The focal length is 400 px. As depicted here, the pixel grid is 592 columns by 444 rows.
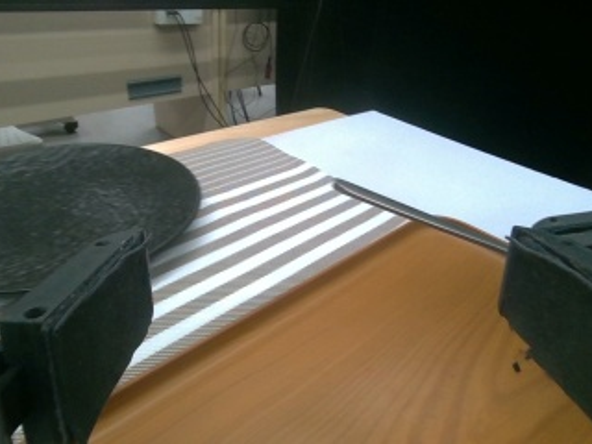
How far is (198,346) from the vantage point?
8.41 inches

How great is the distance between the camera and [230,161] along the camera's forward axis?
17.01 inches

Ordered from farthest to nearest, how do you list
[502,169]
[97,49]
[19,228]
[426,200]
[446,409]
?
[97,49] → [502,169] → [426,200] → [19,228] → [446,409]

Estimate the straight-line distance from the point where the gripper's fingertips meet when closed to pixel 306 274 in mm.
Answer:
179

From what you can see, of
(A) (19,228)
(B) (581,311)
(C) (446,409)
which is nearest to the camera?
(B) (581,311)

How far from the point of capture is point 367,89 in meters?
1.528

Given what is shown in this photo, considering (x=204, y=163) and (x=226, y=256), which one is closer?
(x=226, y=256)

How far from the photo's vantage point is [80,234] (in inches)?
11.48

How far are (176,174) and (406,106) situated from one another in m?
1.207

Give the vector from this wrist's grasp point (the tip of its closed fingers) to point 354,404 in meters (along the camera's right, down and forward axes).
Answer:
(0.024, 0.085, 0.091)

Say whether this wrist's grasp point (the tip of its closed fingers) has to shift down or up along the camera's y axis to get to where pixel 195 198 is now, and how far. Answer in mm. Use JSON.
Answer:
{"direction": "up", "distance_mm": 26}

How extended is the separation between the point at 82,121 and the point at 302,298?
2.186 metres

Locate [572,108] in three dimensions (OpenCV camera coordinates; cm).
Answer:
(66.0, -27.2, 97.4)

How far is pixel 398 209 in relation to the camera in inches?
14.99

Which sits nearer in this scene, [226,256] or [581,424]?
[581,424]

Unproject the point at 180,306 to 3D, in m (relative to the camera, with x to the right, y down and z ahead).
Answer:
(-0.073, 0.053, 0.252)

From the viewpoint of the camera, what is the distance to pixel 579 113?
962 mm

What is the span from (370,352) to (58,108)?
1387 millimetres

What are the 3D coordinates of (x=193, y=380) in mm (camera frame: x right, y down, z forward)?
(-54, 82, 206)

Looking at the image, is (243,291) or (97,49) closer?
(243,291)

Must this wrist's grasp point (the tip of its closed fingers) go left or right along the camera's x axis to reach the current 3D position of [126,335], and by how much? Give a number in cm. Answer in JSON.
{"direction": "left", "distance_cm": 4.0}

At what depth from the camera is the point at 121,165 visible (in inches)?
14.53

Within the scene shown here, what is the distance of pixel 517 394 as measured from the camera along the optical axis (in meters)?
0.219

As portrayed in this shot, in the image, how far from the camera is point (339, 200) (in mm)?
385

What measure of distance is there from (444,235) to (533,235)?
0.268 m

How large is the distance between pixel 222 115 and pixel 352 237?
1.489 meters

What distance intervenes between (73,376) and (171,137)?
6.753 ft
